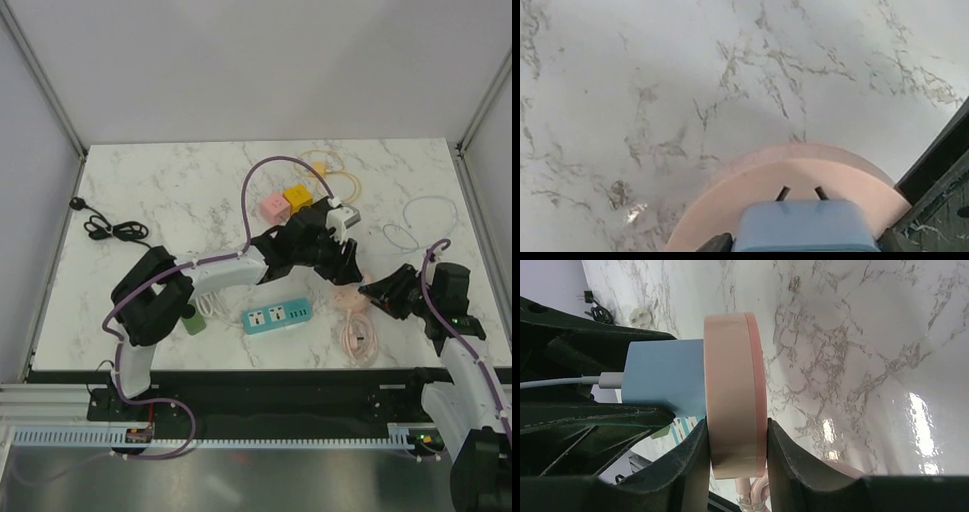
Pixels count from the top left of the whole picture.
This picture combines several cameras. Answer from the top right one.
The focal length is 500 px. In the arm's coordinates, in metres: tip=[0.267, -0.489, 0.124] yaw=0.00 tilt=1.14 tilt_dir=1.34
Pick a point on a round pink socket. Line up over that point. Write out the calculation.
Round pink socket: at (818, 182)
Going straight down, the gripper lands at: (807, 246)
Gap right in the picture ≈ 0.008 m
Gap up in the picture ≈ 0.021 m
Picture right, in the arm's axes = (cos(yaw), sin(yaw)) = (cos(0.00), sin(0.00)) = (1.000, 0.000)
Picture up, in the arm's axes = (-sin(yaw), cos(yaw)) = (0.000, 1.000)
Move = gap right × picture right + gap up × picture up = 0.008 × (1.000, 0.000) + 0.021 × (0.000, 1.000) = (0.008, 0.021) m
Target = tip + move = (0.267, -0.489) + (0.008, 0.021) = (0.275, -0.468) m
Length of the move = √(0.008² + 0.021²) = 0.022 m
Lined up already (within 0.02 m)? 0.022 ≥ 0.02, so no
